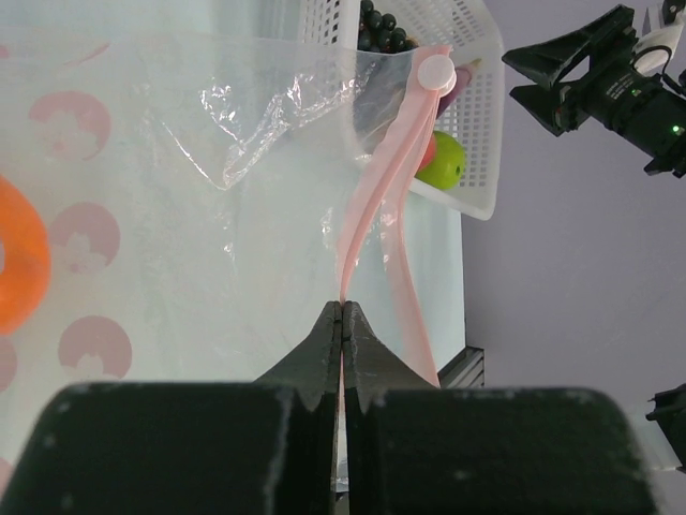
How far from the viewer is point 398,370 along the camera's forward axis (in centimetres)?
8.8

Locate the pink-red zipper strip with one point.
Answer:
(370, 199)

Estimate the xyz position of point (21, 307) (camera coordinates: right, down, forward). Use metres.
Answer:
(-0.187, 0.027, 0.239)

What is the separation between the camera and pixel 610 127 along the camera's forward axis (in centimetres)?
45.2

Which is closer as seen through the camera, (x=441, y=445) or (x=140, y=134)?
(x=441, y=445)

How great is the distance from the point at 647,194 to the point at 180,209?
0.685m

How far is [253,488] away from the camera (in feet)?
0.097

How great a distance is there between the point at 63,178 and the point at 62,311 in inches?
3.43

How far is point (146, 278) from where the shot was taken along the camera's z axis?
1.031ft

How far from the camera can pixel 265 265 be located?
396 mm

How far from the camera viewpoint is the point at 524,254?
2.564 ft

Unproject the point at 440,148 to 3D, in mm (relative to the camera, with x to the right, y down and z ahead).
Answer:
(118, -142, 530)

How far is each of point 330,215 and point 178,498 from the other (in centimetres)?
40.4

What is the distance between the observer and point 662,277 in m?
0.659

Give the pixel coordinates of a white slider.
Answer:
(436, 71)

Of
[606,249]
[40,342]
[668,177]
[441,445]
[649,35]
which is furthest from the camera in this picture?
[606,249]

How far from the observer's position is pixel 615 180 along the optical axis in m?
0.671

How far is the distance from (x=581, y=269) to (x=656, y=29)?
39.4 cm

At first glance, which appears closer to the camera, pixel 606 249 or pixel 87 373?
pixel 87 373
